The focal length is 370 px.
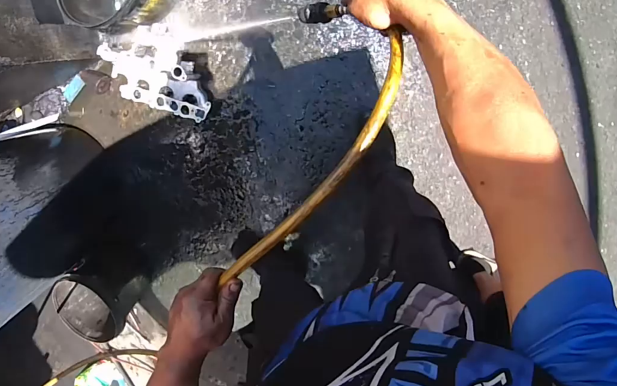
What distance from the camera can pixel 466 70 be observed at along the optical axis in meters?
0.291

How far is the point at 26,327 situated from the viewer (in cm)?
128.6

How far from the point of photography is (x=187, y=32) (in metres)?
1.099

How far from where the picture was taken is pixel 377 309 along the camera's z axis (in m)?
0.512

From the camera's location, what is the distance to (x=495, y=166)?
27.9cm

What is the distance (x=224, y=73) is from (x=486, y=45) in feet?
3.443

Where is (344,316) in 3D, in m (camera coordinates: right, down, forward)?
(0.059, 0.183, 0.532)

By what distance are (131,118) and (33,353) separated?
1.237 m

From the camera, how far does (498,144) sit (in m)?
0.272

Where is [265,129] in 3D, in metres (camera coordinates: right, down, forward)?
(-0.143, -0.215, 1.238)

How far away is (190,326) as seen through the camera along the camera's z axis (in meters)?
0.418

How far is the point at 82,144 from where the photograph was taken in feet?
4.211

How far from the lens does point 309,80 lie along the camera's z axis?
117.6cm

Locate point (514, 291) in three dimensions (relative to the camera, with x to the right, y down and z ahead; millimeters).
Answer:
(154, 67, 232)
